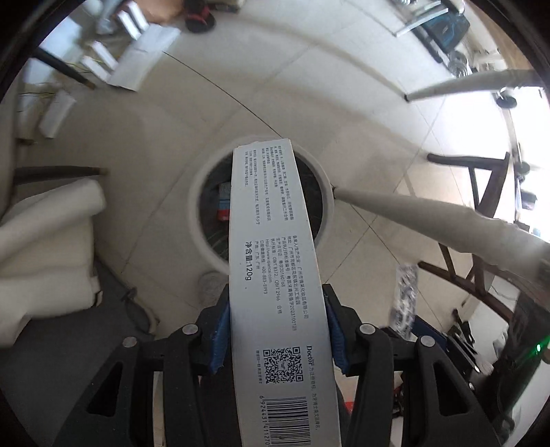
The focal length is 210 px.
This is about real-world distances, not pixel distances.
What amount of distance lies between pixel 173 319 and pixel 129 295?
0.171m

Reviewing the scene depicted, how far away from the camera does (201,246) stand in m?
0.332

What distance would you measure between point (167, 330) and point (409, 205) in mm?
811

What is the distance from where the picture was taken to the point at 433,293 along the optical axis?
3.214ft

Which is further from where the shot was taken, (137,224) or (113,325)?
(137,224)

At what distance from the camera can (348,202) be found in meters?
0.581

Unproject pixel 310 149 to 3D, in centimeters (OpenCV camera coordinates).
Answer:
(10.0, -25.3, 60.4)

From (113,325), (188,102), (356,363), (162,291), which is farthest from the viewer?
(162,291)

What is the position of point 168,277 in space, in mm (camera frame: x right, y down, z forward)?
(-340, 138, 589)

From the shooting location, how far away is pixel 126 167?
481 millimetres

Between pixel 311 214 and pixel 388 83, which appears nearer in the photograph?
pixel 311 214

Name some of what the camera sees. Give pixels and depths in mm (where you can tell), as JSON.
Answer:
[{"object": "long white toothpaste box", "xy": [275, 268]}, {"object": "blister pack", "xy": [406, 295]}, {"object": "round white trash bin", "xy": [199, 191], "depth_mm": 310}]

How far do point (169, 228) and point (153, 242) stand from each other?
0.230ft

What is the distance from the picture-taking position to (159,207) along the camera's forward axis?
53.6 centimetres

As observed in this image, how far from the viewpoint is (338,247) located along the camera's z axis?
2.320ft

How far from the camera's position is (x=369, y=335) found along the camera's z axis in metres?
0.068

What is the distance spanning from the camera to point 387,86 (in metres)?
0.610

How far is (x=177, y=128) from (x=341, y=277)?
73.7 centimetres
